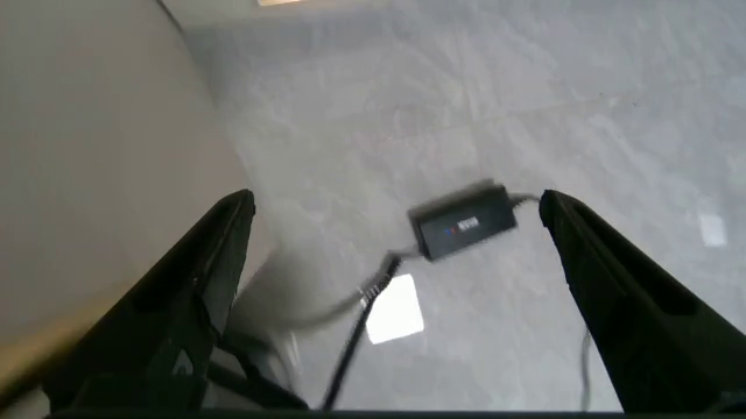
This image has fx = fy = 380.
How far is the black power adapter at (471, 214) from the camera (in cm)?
82.0
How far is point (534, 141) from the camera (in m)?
0.87
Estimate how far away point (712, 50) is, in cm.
94.9
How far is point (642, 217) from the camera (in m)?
0.94
